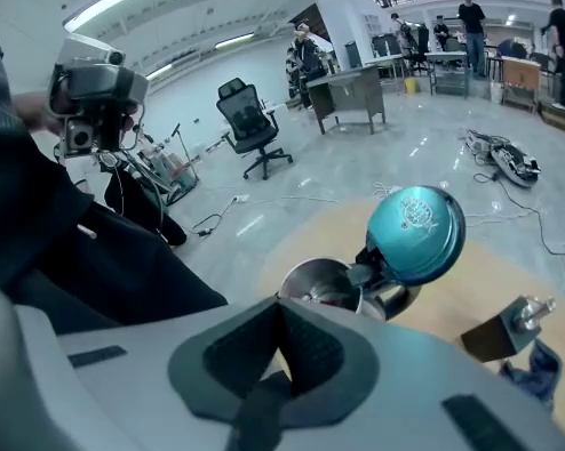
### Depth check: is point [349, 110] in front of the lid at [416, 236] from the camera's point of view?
No.

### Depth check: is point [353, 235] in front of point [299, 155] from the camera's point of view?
Yes.

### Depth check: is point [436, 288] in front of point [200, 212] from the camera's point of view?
Yes.

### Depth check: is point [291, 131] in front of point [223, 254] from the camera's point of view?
No.

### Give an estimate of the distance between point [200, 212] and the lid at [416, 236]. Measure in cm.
231

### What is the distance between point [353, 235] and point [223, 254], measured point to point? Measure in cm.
119

